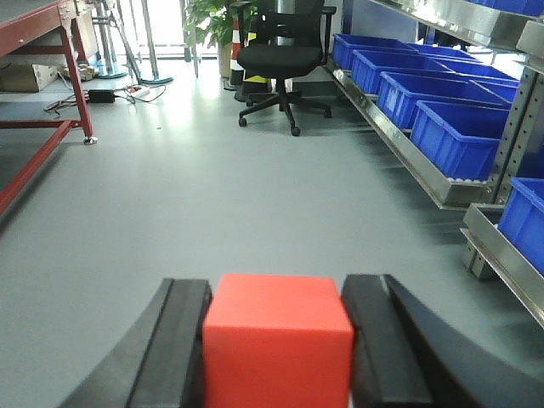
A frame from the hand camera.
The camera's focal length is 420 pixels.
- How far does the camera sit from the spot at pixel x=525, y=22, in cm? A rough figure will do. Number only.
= 111
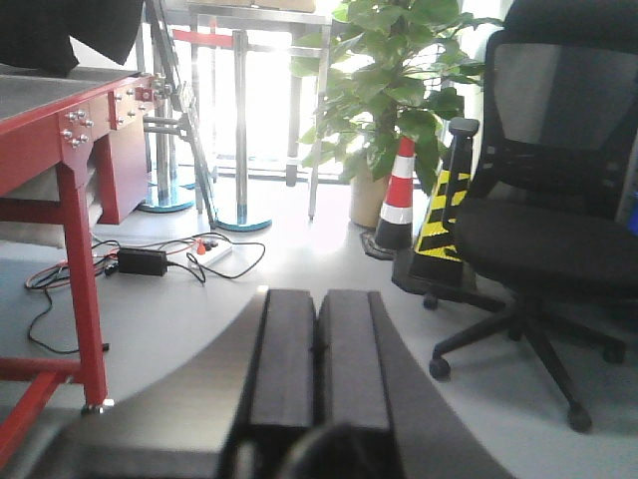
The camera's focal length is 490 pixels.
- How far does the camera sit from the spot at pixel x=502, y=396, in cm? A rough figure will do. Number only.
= 135
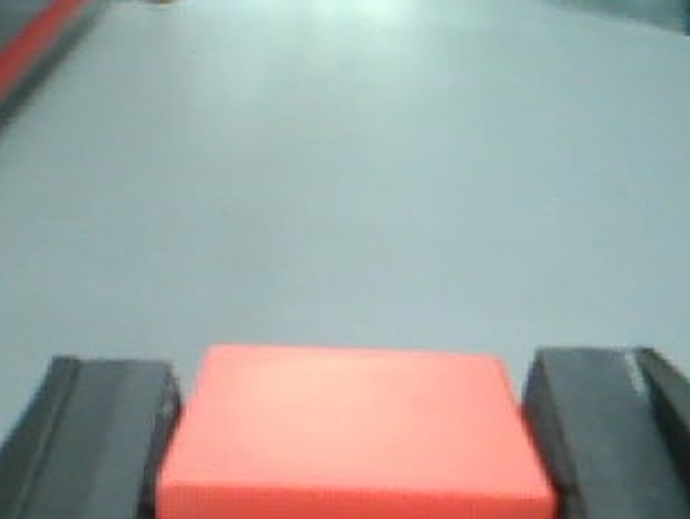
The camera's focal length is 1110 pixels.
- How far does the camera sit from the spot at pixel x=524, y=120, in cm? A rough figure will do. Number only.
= 212
